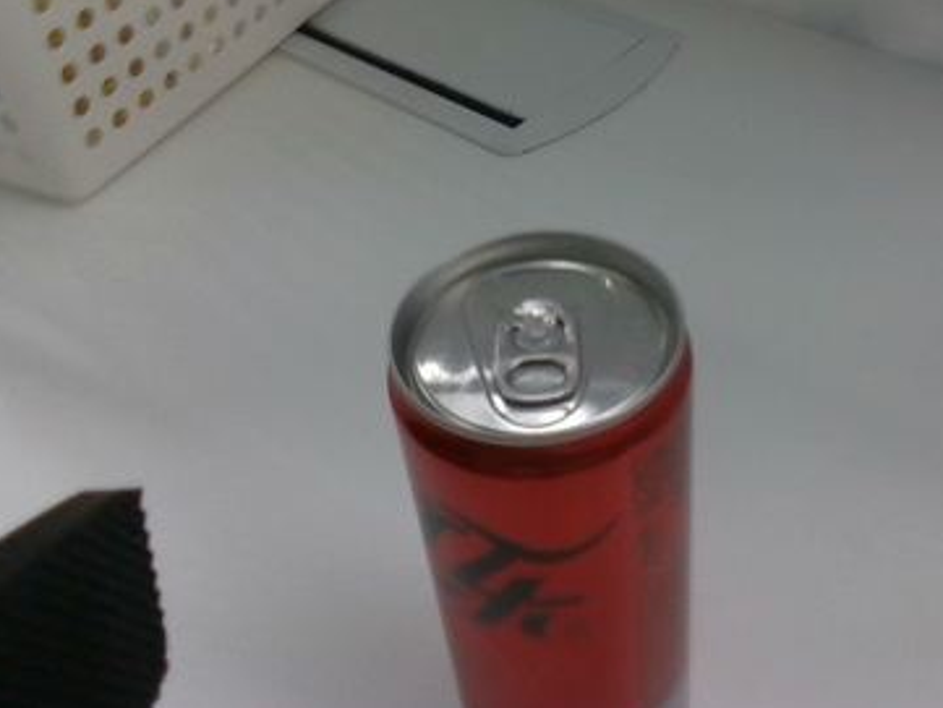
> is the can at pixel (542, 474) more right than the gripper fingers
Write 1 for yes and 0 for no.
0
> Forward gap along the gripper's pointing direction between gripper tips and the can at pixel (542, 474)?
around 0.066m
